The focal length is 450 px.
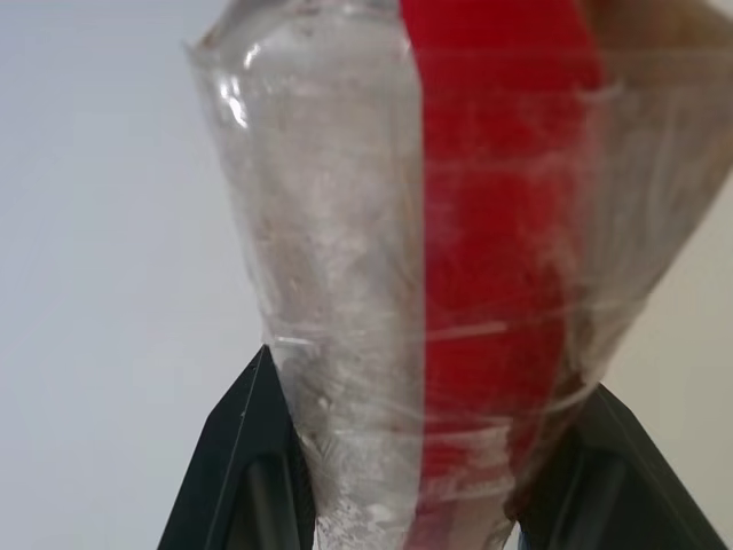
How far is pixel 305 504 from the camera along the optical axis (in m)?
0.069

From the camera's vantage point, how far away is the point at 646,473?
63mm

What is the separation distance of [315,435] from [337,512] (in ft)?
0.050

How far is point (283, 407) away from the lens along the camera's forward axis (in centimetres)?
7.0

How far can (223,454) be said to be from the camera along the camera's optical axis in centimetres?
6.3

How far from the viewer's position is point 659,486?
62 mm

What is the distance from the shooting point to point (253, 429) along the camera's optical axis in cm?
6.6

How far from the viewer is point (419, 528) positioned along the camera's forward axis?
0.227 ft

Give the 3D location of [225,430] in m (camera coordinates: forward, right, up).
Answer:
(0.067, -0.021, -0.023)

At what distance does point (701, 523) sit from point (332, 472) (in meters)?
0.051

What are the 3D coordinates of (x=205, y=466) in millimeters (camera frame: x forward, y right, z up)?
(63, -22, -27)

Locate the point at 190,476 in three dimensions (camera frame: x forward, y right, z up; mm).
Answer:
(62, -24, -28)

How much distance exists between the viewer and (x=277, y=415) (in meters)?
0.068

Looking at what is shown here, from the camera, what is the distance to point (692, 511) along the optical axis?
0.061 meters
